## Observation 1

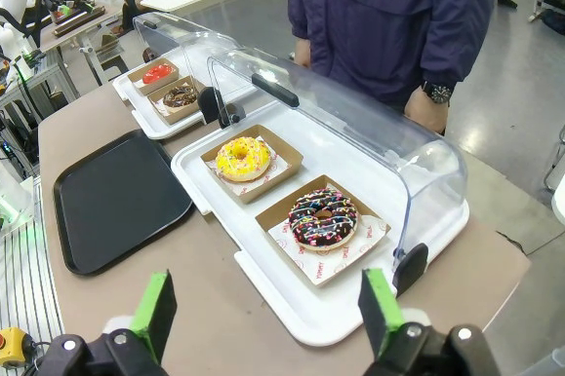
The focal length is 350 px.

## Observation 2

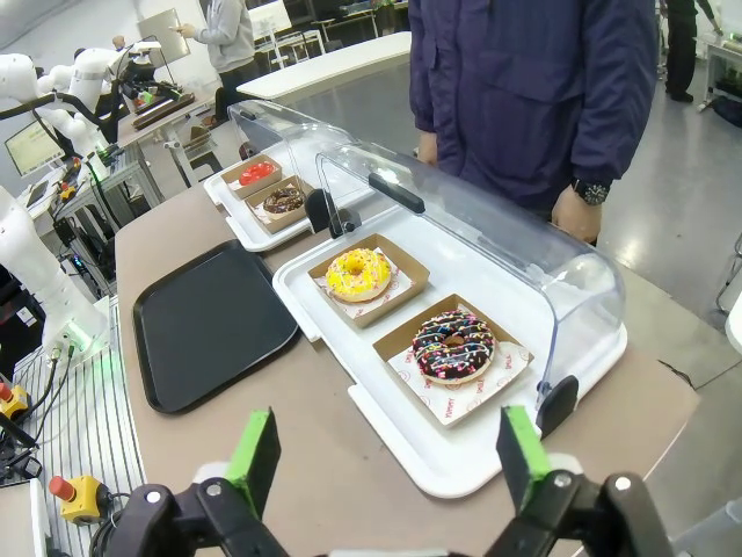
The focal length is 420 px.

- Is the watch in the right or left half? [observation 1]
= right
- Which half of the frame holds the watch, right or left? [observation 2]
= right
